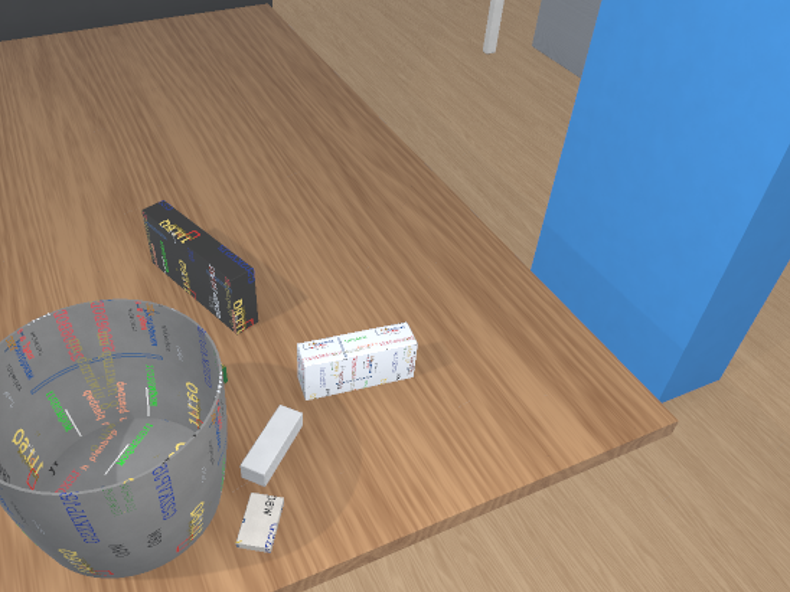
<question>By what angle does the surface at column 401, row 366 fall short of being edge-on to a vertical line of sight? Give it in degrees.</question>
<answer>0</answer>
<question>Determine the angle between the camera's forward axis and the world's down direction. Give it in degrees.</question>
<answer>48</answer>
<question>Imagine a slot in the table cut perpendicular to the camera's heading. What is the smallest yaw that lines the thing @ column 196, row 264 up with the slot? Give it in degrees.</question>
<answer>43</answer>
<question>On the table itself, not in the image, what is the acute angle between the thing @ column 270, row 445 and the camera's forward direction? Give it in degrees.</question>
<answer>17</answer>
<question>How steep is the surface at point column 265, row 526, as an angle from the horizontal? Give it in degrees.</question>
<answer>1</answer>
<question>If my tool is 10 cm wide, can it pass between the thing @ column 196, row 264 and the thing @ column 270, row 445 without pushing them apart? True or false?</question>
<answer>true</answer>
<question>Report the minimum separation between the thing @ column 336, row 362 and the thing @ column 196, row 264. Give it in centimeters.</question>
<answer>11</answer>
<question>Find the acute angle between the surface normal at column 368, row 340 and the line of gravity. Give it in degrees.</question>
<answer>0</answer>
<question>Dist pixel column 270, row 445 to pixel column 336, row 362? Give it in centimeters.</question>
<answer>12</answer>
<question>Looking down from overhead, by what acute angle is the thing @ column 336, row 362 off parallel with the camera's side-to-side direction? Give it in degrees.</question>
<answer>20</answer>
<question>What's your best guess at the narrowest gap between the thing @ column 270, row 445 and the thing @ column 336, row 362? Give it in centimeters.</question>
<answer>3</answer>
